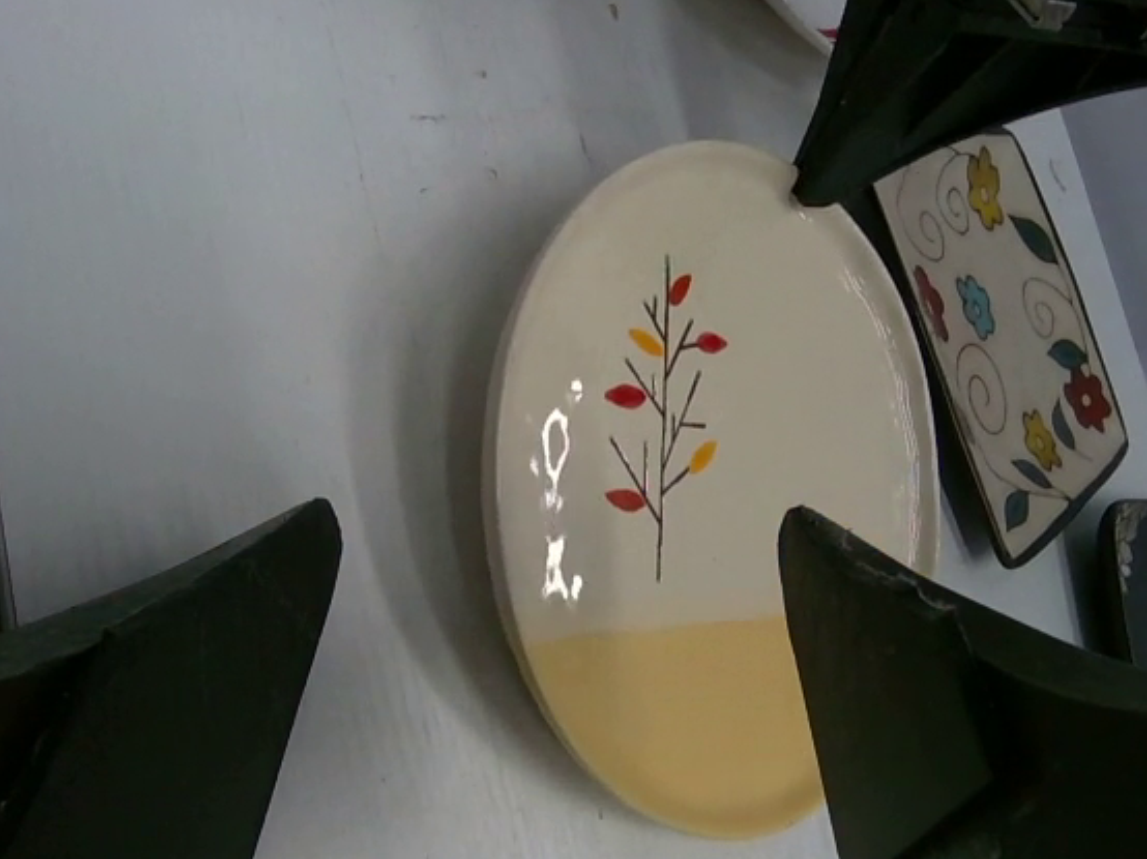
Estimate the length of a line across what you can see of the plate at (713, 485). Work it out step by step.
Actual size: about 19.6 cm
Opposite edges: (711, 141), (711, 835)
Apparent size = 835 - 141 = 694 px
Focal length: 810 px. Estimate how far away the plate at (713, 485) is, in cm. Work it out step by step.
Depth = focal length * actual size / apparent size = 810 * 19.6 / 694 = 22.9 cm
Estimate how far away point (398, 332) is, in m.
0.212
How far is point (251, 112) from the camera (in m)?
0.200
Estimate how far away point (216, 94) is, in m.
0.195
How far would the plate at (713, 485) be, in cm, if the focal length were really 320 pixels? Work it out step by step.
Depth = focal length * actual size / apparent size = 320 * 19.6 / 694 = 9.0 cm
